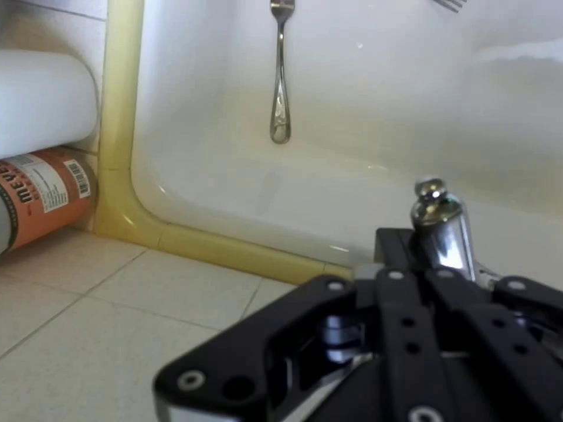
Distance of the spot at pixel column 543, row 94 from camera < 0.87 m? Yep
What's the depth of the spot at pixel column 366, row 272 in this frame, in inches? About 5.5 in
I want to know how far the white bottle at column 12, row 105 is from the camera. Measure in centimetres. About 28.9 cm
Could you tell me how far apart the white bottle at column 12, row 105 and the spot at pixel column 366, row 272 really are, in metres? About 0.264 m
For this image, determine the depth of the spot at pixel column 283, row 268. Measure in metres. About 0.390 m
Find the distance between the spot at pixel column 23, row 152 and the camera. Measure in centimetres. About 32.1 cm
